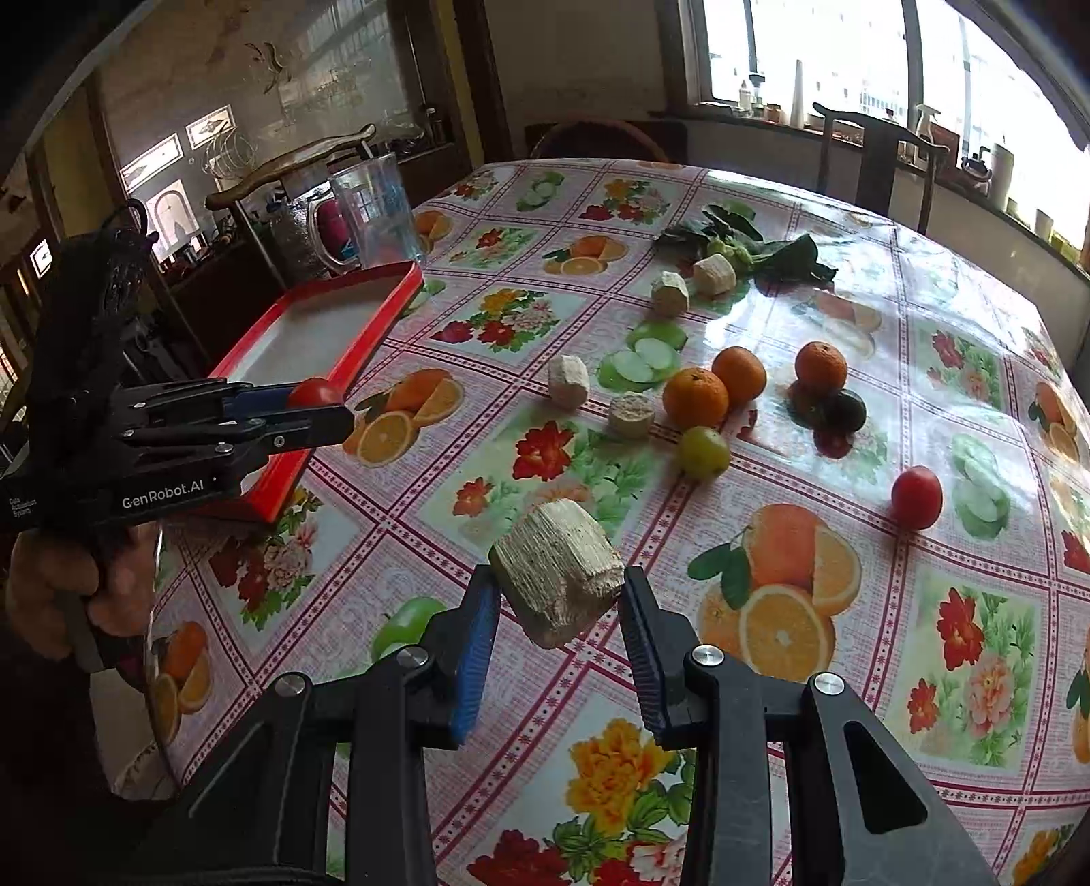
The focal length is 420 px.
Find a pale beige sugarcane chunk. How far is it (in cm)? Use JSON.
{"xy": [557, 571], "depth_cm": 10.7}
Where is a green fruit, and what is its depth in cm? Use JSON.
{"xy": [704, 452], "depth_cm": 19.2}
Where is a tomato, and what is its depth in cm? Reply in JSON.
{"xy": [315, 394], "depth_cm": 17.2}
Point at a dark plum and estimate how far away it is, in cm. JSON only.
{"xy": [843, 409], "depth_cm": 20.1}
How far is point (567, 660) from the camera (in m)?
0.158
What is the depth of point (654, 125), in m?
1.213
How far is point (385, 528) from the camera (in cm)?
21.1
